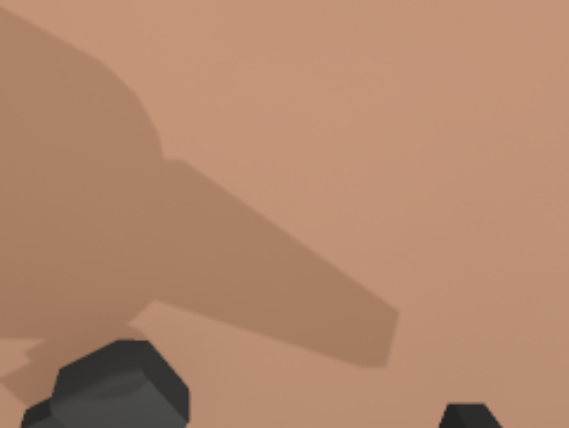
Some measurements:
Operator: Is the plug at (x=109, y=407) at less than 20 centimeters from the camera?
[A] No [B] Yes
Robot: B
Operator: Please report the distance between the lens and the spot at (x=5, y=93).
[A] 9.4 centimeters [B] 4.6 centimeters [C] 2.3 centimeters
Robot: A
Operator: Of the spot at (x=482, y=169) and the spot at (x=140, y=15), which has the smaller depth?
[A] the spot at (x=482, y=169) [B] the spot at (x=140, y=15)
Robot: B
